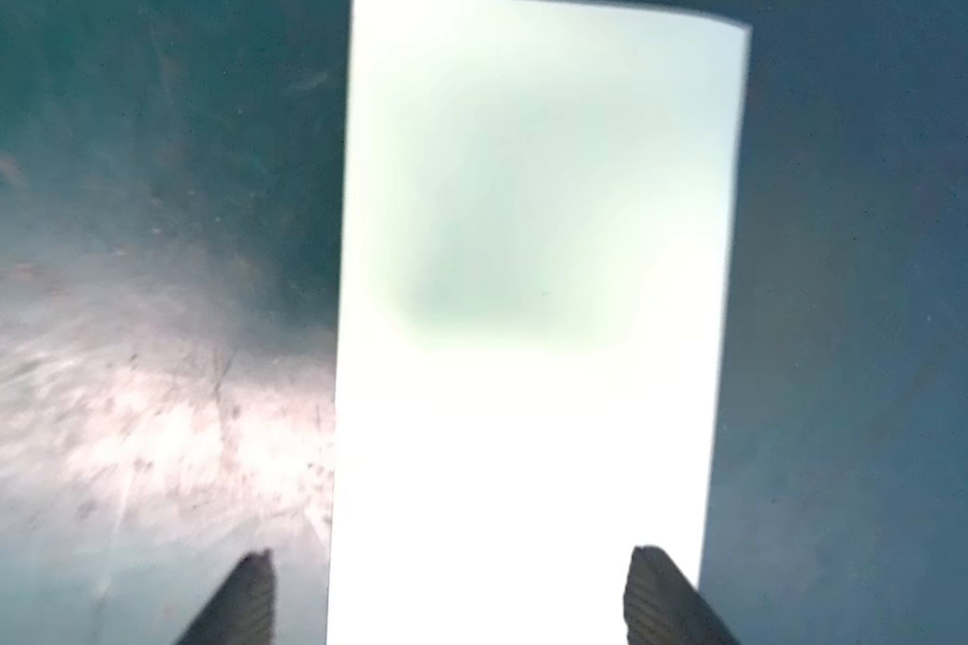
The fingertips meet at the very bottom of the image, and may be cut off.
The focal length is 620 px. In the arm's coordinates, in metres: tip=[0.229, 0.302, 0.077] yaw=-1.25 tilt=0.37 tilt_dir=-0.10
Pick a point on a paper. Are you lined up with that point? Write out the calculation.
Paper: at (544, 120)
Spot straight below the gripper: (386, 409)
Offset right in the image ≈ 0.041 m
Offset up in the image ≈ 0.069 m
Image right, in the arm's axes = (cos(yaw), sin(yaw)) = (cos(-1.25), sin(-1.25)) = (0.315, -0.949)
Image up, in the arm's axes = (-sin(yaw), cos(yaw)) = (0.949, 0.315)
Move = offset right × image right + offset up × image up = 0.041 × (0.315, -0.949) + 0.069 × (0.949, 0.315) = (0.078, -0.017) m
Target = tip + move = (0.229, 0.302) + (0.078, -0.017) = (0.307, 0.285) m
Length of the move = √(0.078² + (-0.017)²) = 0.080 m
Lined up (within 0.02 m)? 0.080 ≥ 0.02, so no
